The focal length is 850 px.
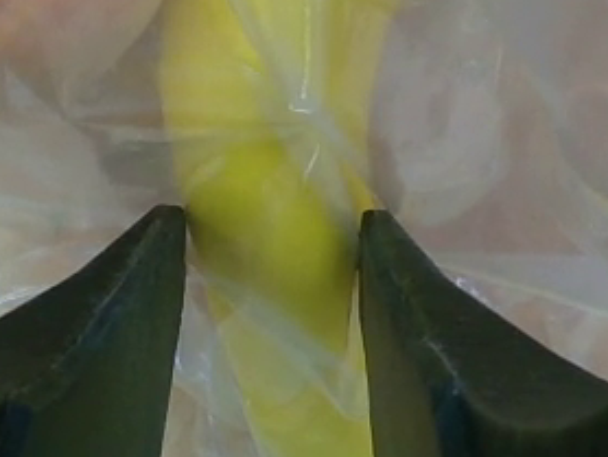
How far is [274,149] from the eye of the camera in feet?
0.51

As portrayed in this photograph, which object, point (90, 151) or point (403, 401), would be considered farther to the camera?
point (90, 151)

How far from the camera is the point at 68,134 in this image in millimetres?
155

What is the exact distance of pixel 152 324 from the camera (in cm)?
11.6

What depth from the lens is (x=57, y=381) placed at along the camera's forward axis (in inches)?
3.05

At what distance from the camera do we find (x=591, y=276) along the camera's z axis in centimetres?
19.9

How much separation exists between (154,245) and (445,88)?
3.16 inches

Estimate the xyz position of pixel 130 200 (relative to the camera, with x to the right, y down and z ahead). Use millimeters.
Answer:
(-32, -6, 159)

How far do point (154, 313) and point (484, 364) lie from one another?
5.1 centimetres

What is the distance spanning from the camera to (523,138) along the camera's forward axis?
0.18 m

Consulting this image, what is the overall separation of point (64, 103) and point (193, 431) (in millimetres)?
76

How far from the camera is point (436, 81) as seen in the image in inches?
6.93

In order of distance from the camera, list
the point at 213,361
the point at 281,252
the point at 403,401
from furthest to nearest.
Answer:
1. the point at 213,361
2. the point at 281,252
3. the point at 403,401

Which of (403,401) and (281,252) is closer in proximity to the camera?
(403,401)

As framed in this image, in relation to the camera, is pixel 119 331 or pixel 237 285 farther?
pixel 237 285

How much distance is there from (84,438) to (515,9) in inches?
5.17

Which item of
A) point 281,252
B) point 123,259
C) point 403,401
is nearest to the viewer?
point 403,401

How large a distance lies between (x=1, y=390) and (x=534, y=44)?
0.14m

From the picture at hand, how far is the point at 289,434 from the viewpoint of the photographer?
174mm

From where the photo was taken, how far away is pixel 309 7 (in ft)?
0.52

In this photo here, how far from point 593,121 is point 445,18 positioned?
0.04 metres

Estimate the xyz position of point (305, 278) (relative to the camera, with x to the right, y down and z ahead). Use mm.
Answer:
(0, 9, 157)

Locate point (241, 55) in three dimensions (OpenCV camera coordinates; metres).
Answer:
(-0.012, -0.032, 0.155)
